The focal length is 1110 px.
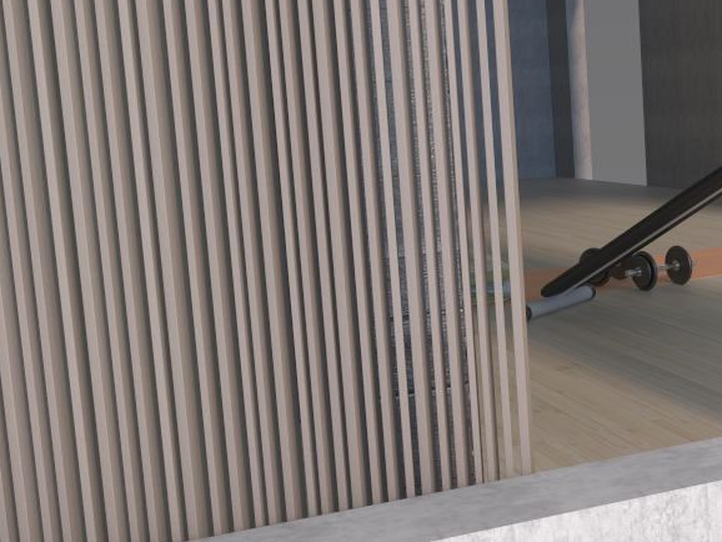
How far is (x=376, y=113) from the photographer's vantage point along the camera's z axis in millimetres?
2248

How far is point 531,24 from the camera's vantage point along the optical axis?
1108cm

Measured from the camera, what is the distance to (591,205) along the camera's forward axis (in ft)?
27.2

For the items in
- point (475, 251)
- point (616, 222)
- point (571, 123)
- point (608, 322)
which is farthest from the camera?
point (571, 123)

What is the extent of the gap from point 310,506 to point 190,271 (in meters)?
0.42

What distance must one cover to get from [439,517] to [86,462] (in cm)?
53

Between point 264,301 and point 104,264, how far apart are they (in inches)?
9.8

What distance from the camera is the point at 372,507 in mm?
1767

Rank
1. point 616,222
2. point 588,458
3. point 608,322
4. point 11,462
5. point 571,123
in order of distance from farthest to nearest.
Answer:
point 571,123 > point 616,222 > point 608,322 > point 588,458 > point 11,462

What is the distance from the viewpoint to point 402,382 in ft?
5.87

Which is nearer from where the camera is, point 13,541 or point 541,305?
point 13,541

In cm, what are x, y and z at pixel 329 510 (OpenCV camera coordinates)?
(-5, 38, 179)

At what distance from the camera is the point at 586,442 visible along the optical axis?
2794 millimetres

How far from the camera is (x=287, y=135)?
1718mm

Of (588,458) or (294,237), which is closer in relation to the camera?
(294,237)

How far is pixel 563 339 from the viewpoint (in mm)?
3960

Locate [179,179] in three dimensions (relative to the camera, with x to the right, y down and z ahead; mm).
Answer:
(-272, -139, 1703)

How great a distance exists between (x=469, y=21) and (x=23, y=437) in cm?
93

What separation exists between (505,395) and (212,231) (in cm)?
55

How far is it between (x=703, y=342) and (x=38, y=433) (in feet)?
8.64

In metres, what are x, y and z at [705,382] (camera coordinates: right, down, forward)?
(1.02, 0.33, 3.23)

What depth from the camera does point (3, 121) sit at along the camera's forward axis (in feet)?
5.20

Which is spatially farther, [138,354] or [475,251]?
[475,251]
